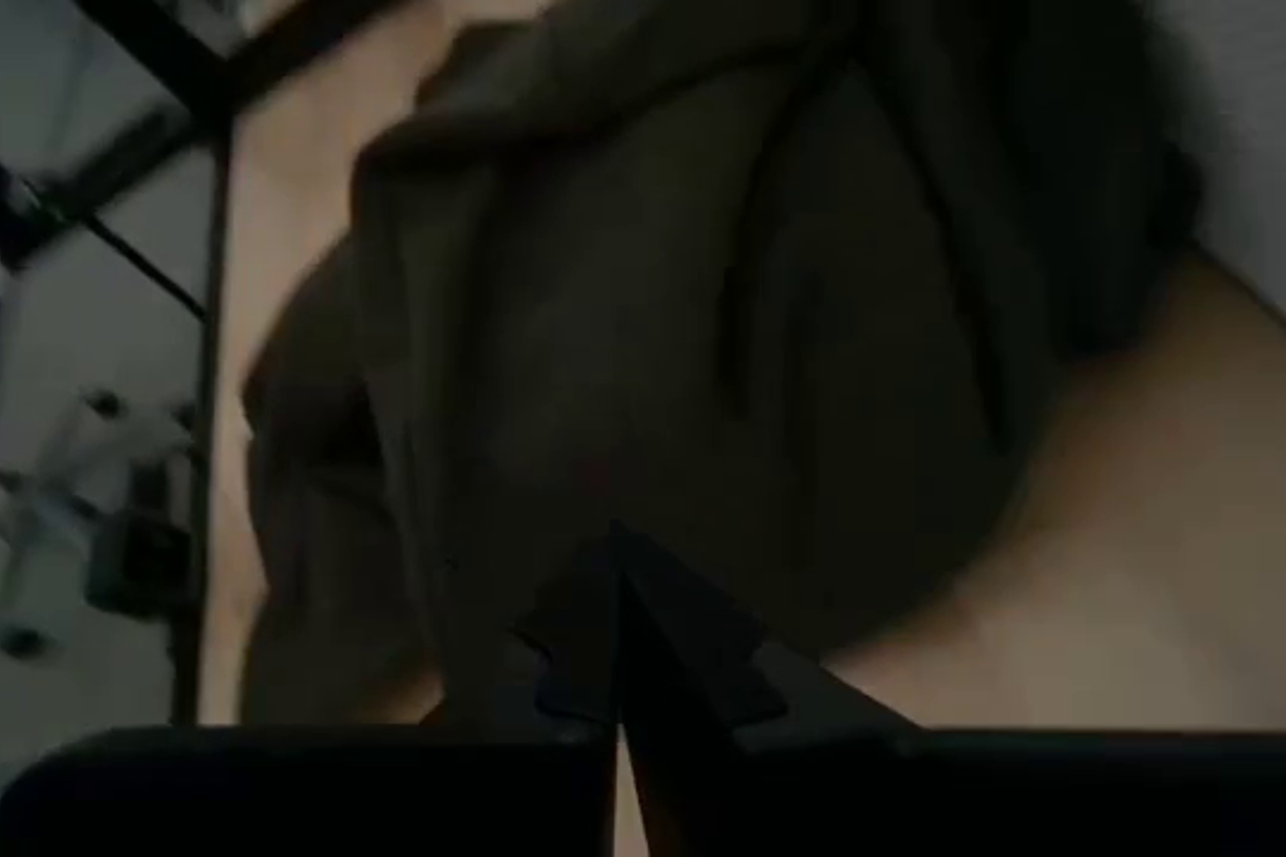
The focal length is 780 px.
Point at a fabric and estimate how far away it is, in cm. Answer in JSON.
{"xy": [741, 251], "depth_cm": 22.7}
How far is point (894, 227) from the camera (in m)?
0.21
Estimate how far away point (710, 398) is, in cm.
22.5
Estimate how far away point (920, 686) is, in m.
0.24
